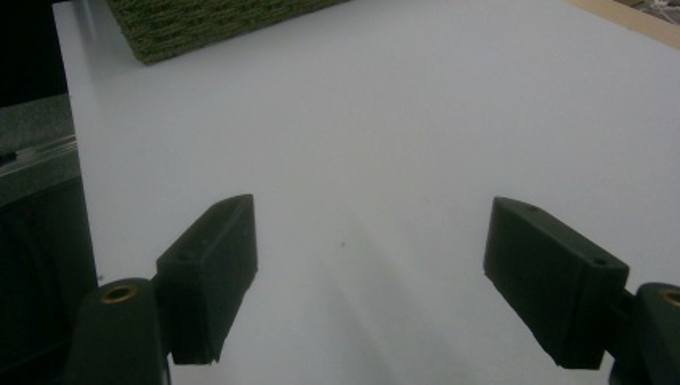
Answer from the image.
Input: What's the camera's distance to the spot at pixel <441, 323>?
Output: About 179 millimeters.
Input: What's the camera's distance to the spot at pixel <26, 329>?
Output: About 227 millimeters.
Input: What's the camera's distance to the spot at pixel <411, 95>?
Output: About 293 millimeters.
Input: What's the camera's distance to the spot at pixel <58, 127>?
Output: About 1288 millimeters.
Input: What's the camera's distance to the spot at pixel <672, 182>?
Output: About 228 millimeters.
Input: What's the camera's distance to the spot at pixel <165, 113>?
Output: About 290 millimeters.
